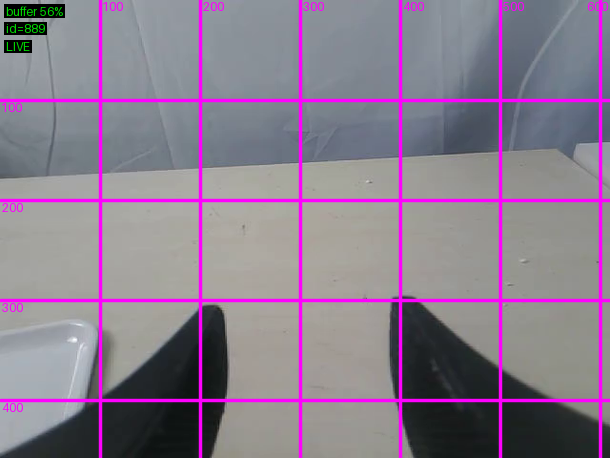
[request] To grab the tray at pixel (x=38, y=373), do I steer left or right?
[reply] That's left.
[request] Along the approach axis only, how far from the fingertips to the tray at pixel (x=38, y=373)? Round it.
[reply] Approximately 20 cm.
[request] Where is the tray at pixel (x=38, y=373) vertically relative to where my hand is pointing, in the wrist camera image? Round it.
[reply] Offset is 17 cm down.
